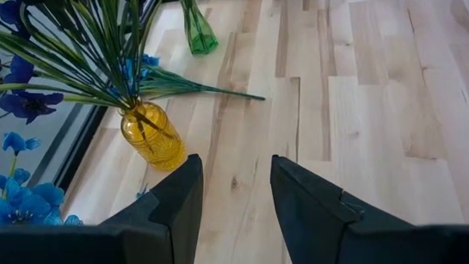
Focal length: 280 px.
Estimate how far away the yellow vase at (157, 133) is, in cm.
40.1
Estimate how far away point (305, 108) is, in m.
0.431
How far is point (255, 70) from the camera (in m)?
0.506
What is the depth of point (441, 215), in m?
0.305
